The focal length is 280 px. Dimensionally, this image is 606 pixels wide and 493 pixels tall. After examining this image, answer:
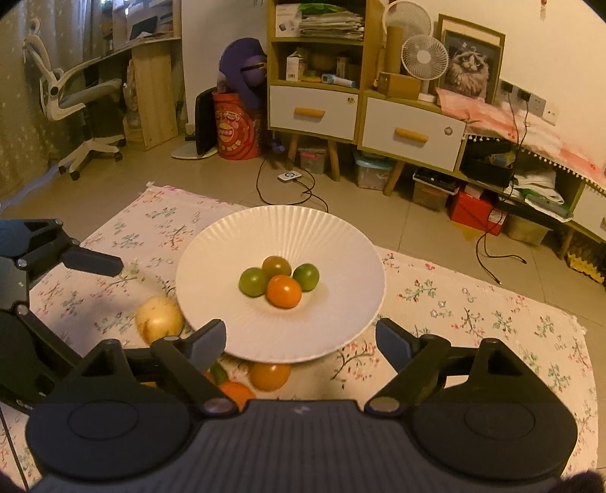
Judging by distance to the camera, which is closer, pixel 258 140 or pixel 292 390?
pixel 292 390

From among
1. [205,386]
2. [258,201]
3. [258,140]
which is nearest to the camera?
[205,386]

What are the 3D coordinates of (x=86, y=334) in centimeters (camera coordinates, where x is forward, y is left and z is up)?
(24.0, 24.1, -8.6)

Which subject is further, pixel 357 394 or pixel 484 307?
pixel 484 307

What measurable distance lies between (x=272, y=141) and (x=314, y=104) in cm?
29.5

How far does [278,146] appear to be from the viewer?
110.8cm

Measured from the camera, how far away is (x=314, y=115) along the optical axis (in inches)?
38.53

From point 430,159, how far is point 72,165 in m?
1.91

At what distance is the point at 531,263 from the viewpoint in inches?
32.45

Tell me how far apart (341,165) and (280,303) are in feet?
3.38

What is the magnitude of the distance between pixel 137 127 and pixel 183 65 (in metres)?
0.48

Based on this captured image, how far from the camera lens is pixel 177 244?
352mm

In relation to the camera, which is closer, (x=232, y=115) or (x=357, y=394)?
(x=357, y=394)

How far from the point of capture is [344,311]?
0.26 m

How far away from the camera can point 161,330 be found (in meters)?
0.23

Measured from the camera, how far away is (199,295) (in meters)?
0.26

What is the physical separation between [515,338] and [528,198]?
812 mm

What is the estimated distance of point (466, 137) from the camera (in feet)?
2.57

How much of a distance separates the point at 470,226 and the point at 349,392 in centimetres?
100.7

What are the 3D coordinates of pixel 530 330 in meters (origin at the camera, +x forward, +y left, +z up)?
(0.258, -0.289, -0.092)

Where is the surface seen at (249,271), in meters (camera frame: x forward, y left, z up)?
(0.286, 0.053, -0.014)

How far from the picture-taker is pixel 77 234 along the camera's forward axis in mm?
893

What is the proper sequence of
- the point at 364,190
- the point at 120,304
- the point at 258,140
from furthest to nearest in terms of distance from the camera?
the point at 258,140, the point at 364,190, the point at 120,304
